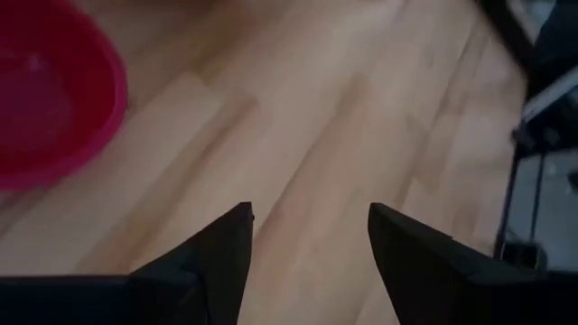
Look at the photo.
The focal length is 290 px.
The distance separating pixel (176, 89) and the pink bowl at (45, 90) is roughly 0.086 meters.
Taking depth into account, pixel (163, 209) and pixel (279, 57) are 0.187 meters apart.
The camera depth at the pink bowl at (45, 90) is 0.197 meters.
Looking at pixel (381, 86) and pixel (163, 209), the one further back is pixel (381, 86).
Seen from the camera, pixel (176, 89) lies at a depth of 0.243 meters.
Relative to the camera, pixel (279, 57) sits at a depth of 0.302 meters.
Along the camera's viewing axis, pixel (379, 72) is 0.379 meters out.
Pixel (0, 182) lies at a distance from pixel (379, 72) of about 0.373 meters.
